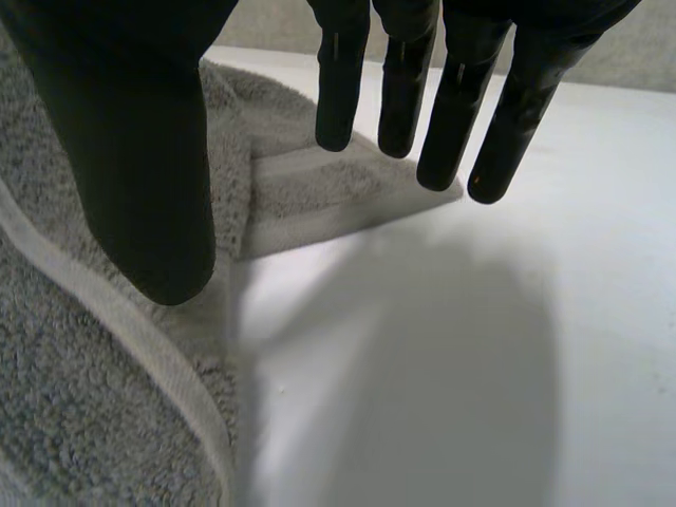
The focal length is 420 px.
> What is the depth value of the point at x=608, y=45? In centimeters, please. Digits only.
53.4
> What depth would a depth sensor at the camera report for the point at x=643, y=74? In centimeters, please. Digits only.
53.1
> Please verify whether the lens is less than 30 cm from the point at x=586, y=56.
No
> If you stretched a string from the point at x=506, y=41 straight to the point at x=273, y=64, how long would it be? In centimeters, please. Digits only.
36.2
